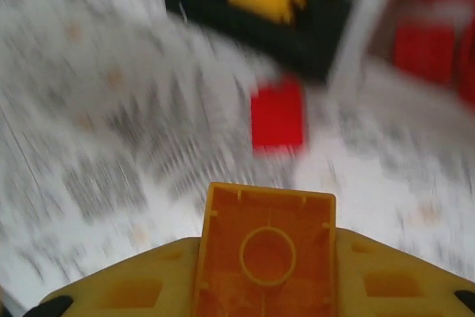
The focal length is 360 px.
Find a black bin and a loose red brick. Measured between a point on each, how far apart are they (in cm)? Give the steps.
Black bin: at (314, 51), depth ≈ 19.5 cm
Loose red brick: at (278, 114), depth ≈ 21.5 cm
Difference across the image ≈ 3.9 cm
Depth difference = 21.5 - 19.5 = 2.0 cm
Straight-line distance = √(difference across the image² + depth difference²) = √(3.9² + 2.0²) = 4.4 cm
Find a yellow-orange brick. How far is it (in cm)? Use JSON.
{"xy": [268, 258], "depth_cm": 7.7}
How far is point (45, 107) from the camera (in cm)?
29.4
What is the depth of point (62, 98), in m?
0.291
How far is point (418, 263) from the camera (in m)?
0.072
